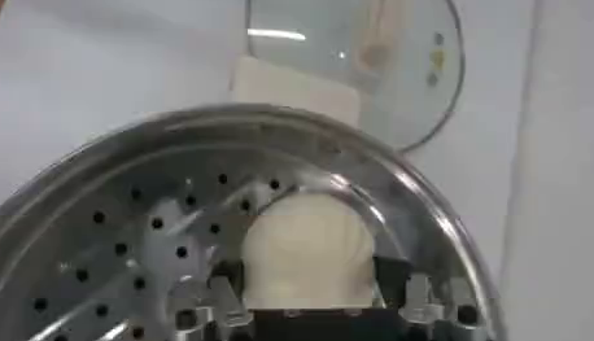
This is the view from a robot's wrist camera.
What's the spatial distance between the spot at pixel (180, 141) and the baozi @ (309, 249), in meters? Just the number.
0.115
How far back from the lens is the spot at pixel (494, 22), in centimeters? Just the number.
56.9
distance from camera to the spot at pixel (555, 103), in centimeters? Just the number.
52.1
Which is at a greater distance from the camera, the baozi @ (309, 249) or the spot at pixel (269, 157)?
spot at pixel (269, 157)
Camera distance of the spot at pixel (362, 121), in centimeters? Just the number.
48.0
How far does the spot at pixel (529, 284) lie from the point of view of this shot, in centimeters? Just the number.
47.8
